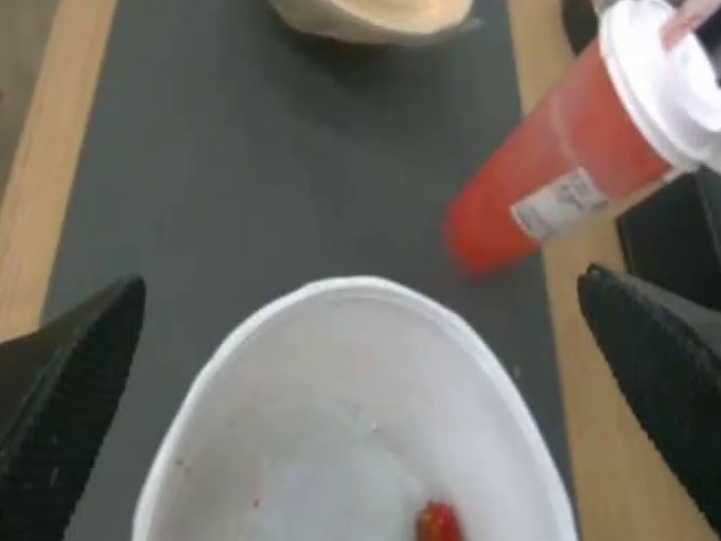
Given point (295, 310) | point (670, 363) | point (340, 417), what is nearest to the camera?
point (670, 363)

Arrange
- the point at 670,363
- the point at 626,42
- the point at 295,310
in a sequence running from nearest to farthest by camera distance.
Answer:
the point at 670,363, the point at 295,310, the point at 626,42

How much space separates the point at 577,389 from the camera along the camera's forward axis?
1.599 feet

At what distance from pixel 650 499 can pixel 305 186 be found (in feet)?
1.20

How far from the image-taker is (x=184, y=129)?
1.170ft

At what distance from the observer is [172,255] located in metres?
0.33

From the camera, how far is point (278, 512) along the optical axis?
1.036 feet

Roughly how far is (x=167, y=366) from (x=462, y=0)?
0.33 m

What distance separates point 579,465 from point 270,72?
34.6 centimetres

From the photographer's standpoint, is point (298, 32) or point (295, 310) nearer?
point (295, 310)

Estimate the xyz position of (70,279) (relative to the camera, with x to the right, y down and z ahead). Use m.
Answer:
(-0.164, 0.004, 0.291)

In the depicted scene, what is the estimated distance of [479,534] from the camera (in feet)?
1.13

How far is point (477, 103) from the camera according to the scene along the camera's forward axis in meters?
0.54

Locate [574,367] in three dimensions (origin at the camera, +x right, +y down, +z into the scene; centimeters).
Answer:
(18.8, 6.4, 49.5)

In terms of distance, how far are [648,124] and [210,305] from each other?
0.872 ft

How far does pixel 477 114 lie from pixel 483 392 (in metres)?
0.28

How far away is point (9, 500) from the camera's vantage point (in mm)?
72

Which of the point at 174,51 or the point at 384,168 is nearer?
the point at 174,51

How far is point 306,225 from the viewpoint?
1.269ft

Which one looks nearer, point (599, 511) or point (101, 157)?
point (101, 157)

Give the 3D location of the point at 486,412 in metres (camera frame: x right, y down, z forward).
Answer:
(0.073, 0.062, 0.324)

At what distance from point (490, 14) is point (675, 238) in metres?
0.26

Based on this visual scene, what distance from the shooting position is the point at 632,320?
0.11 metres
